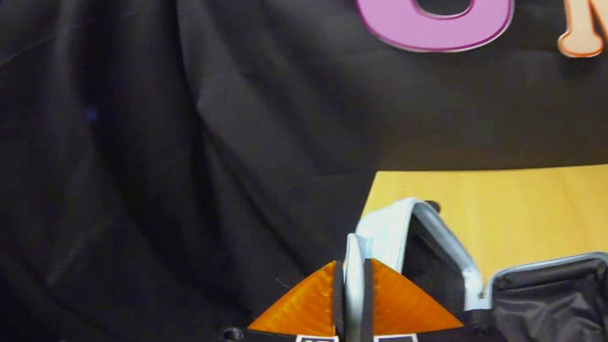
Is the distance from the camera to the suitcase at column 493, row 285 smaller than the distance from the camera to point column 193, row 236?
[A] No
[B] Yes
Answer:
[B]
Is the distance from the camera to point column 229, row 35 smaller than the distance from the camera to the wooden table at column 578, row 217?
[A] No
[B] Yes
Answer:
[A]
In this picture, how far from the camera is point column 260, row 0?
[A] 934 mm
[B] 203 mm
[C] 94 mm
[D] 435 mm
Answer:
[D]
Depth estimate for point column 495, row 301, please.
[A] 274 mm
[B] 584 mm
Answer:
[A]
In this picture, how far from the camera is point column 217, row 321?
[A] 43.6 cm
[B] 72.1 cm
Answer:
[B]
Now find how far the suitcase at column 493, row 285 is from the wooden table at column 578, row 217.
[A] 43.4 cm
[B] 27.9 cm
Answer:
[B]
